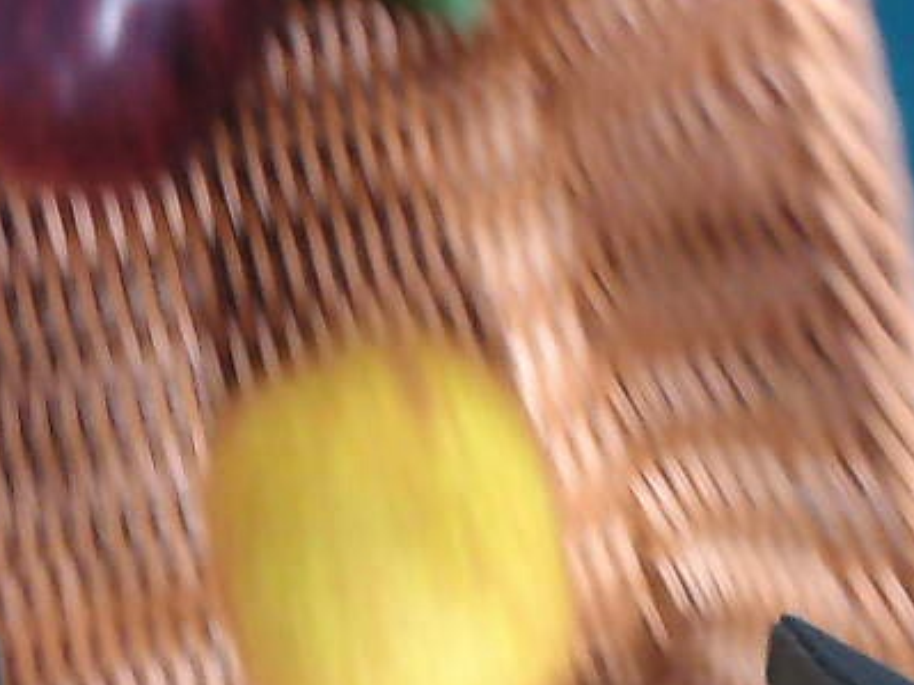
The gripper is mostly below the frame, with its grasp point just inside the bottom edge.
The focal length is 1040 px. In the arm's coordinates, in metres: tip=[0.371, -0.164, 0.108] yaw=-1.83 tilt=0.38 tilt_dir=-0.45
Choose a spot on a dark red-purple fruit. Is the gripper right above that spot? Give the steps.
Dark red-purple fruit: pixel (62, 1)
Going straight down, the gripper lands at: (380, 606)
Gap right in the image: about -0.043 m
Gap up in the image: about 0.084 m
Image right, in the arm's axes = (cos(yaw), sin(yaw)) = (cos(-1.83), sin(-1.83)) = (-0.256, -0.967)
Image up, in the arm's axes = (-sin(yaw), cos(yaw)) = (0.967, -0.256)
Move = gap right * image right + gap up * image up = -0.043 * (-0.256, -0.967) + 0.084 * (0.967, -0.256) = (0.092, 0.020) m
New position = tip + move = (0.371, -0.164) + (0.092, 0.020) = (0.463, -0.144) m
Length of the move = sqrt(0.092^2 + 0.020^2) = 0.094 m
Lined up (within 0.02 m)? 0.094 >= 0.02, so no
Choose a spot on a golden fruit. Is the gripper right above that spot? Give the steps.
Golden fruit: pixel (392, 564)
Going straight down, the gripper lands at: (380, 606)
Gap right in the image: about 0.001 m
Gap up in the image: about 0.007 m
Image right, in the arm's axes = (cos(yaw), sin(yaw)) = (cos(-1.83), sin(-1.83)) = (-0.256, -0.967)
Image up, in the arm's axes = (-sin(yaw), cos(yaw)) = (0.967, -0.256)
Move = gap right * image right + gap up * image up = 0.001 * (-0.256, -0.967) + 0.007 * (0.967, -0.256) = (0.007, -0.003) m
New position = tip + move = (0.371, -0.164) + (0.007, -0.003) = (0.378, -0.167) m
Length of the move = sqrt(0.007^2 + (-0.003)^2) = 0.008 m
Lined up (within 0.02 m)? 0.008 < 0.02, so yes
